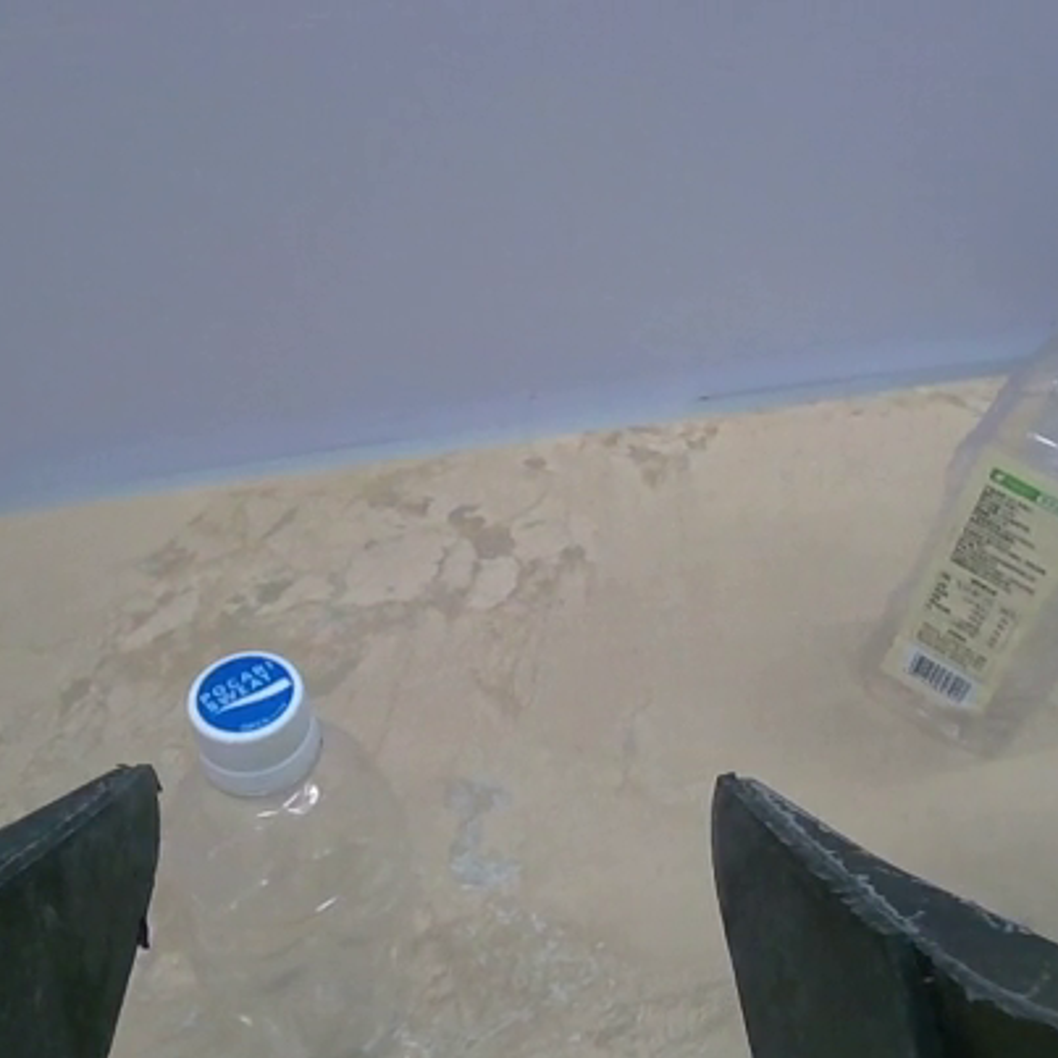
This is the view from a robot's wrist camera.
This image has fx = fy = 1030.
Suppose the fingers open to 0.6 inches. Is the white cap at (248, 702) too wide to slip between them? Yes.
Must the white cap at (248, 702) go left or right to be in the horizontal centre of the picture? right
